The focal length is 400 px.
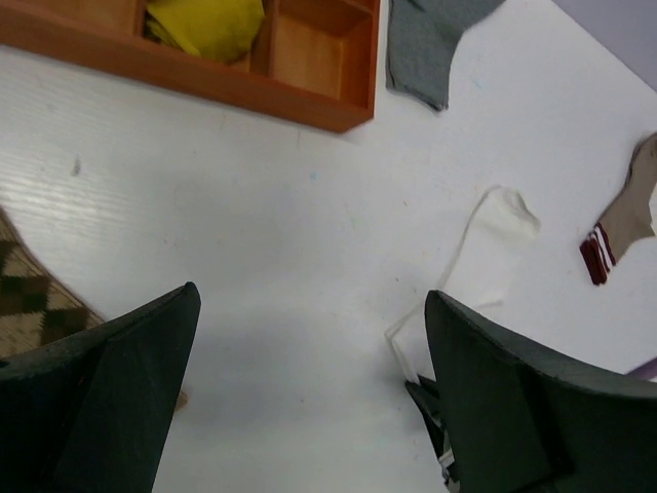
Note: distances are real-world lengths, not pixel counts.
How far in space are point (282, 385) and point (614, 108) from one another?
0.650 m

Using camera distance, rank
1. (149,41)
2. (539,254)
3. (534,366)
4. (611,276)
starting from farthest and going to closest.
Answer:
(611,276), (539,254), (149,41), (534,366)

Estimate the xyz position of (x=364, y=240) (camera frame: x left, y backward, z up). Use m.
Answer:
(-0.035, -0.373, 0.008)

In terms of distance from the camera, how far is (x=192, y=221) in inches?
11.64

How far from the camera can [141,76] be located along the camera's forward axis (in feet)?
0.886

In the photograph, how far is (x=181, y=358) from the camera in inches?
5.19

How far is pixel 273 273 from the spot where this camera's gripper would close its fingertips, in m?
0.182

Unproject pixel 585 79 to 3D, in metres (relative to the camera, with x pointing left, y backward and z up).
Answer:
(-0.374, -0.574, 0.245)

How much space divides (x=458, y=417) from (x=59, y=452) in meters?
0.094

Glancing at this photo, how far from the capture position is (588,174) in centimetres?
57.4

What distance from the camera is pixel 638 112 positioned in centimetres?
65.4

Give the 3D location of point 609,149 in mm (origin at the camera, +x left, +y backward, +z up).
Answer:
(-429, -604, 152)

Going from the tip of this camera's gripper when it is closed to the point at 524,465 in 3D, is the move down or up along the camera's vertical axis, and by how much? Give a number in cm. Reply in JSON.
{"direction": "down", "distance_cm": 2.3}

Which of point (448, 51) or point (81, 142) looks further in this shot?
point (448, 51)

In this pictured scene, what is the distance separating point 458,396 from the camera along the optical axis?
111 millimetres

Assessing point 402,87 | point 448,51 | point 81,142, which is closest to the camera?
point 81,142

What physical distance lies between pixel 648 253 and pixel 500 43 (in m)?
0.455

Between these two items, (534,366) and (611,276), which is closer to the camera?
(534,366)

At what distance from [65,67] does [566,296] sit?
595mm

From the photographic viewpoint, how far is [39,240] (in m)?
0.249

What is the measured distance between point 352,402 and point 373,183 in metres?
0.202

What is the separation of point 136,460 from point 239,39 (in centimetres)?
27.7

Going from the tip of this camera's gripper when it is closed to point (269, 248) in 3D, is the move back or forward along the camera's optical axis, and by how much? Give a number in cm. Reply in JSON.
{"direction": "forward", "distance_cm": 17.7}

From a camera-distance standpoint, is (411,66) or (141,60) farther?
(411,66)

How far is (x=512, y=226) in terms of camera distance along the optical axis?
1.585 ft

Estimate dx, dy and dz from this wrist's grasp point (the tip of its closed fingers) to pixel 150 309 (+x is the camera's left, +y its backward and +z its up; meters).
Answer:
(0.045, 0.035, 0.000)

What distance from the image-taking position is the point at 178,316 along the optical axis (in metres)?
0.128
